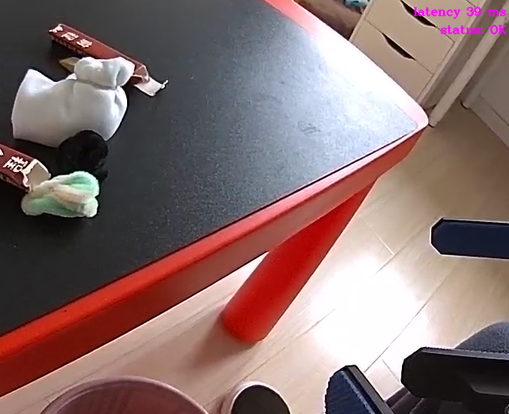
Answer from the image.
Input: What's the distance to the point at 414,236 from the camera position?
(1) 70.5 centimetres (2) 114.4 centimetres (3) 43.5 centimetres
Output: 2
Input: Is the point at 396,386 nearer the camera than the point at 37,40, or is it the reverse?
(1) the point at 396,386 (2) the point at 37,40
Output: 2
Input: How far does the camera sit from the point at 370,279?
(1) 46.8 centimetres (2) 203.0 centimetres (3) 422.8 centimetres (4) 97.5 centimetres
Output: 4
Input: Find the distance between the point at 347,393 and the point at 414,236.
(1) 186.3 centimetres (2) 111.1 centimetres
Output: 2
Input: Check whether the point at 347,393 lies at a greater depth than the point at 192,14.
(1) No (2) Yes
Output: 1
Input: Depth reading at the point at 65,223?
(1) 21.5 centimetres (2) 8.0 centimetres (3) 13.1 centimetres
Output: 1
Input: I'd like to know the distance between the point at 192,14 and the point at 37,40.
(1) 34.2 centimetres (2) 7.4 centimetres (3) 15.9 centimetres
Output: 3
